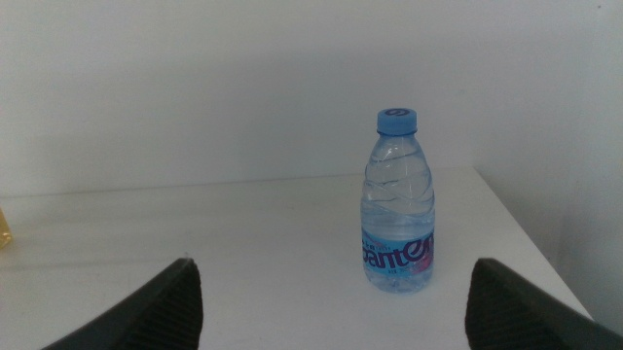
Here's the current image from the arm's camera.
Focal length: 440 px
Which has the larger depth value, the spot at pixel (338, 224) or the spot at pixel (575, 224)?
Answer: the spot at pixel (575, 224)
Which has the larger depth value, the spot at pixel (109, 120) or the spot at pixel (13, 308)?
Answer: the spot at pixel (109, 120)
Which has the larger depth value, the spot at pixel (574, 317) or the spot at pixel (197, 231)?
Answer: the spot at pixel (197, 231)
